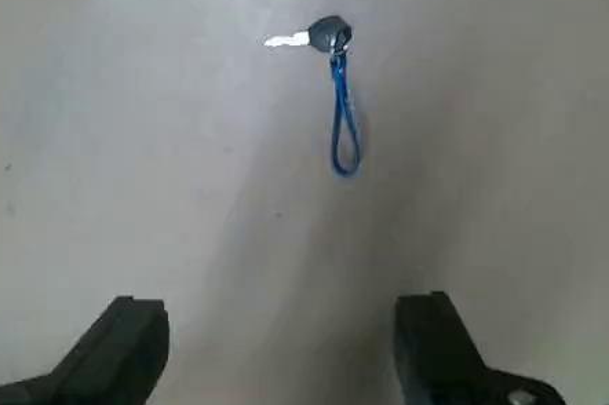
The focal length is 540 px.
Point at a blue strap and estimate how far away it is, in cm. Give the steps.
Position in the image: (336, 61)
Endpoints: (344, 53), (346, 176)
Size in the image = √((346 - 344)² + (176 - 53)²) = 123 px
Real size ≈ 10.1 cm
Distance = focal length · real size / size in the image = 540 · 10.1 / 123 = 44.3 cm
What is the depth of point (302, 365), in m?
0.470
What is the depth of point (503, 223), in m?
0.454
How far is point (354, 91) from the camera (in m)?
0.429
